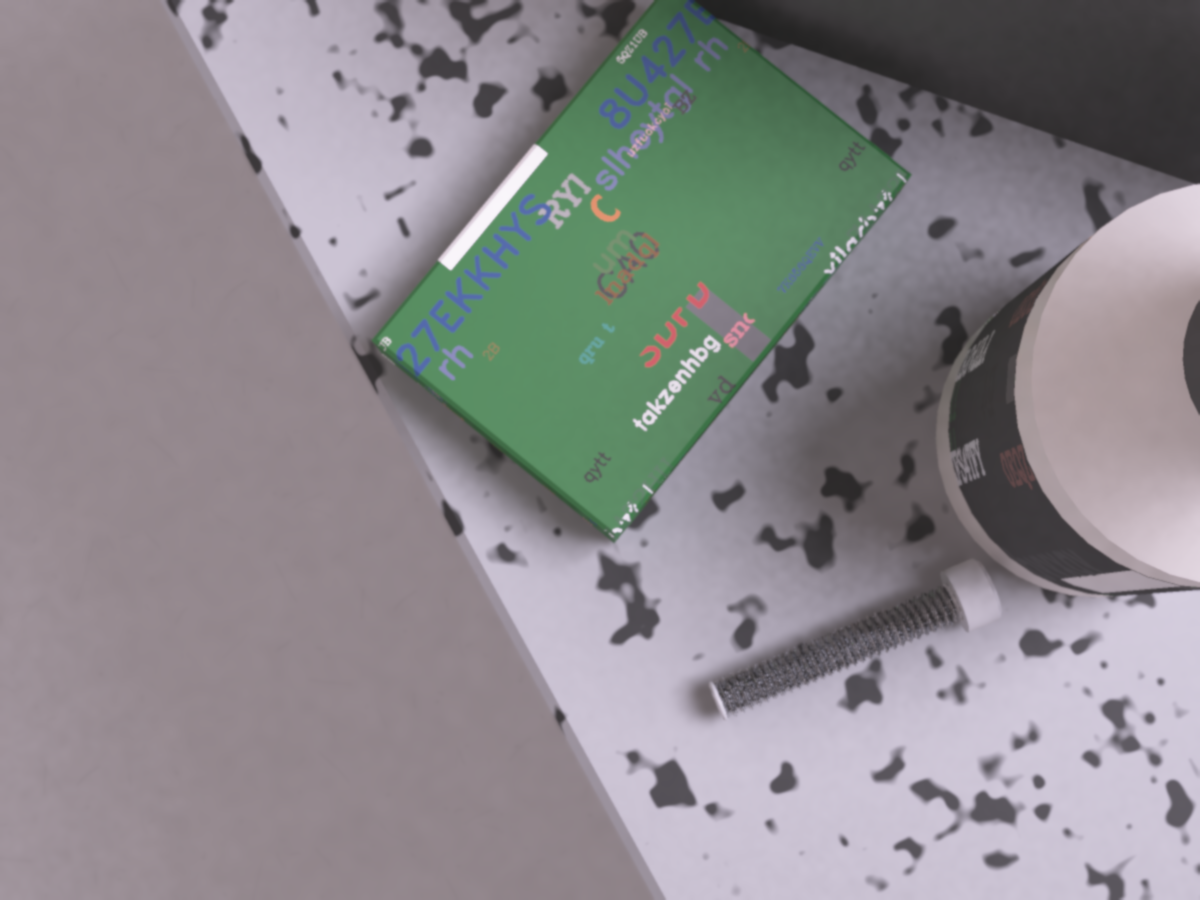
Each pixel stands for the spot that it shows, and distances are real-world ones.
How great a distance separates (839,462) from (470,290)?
0.078m

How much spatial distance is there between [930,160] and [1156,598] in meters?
0.094

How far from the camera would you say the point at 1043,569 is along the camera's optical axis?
14.87 inches

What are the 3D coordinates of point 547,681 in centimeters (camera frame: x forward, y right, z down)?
(40.3, -1.0, 4.4)

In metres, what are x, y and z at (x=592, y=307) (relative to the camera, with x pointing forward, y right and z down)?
(0.387, -0.001, -0.026)

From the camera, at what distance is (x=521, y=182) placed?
1.275 feet

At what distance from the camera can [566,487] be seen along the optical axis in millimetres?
384

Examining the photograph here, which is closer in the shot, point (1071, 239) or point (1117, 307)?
point (1117, 307)

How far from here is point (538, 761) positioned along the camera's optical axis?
1139 millimetres

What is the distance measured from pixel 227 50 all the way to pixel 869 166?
0.126 metres

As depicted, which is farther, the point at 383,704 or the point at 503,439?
the point at 383,704

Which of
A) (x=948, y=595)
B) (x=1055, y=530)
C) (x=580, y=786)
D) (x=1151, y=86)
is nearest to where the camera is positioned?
(x=1055, y=530)

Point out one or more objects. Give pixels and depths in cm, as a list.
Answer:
- bolt [868,638]: 39.5 cm

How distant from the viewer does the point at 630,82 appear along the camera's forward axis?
390 mm

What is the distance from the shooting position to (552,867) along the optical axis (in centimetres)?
113.4

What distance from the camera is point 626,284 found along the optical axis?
0.387 m

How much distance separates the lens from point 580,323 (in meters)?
0.386

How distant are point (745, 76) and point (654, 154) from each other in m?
0.022
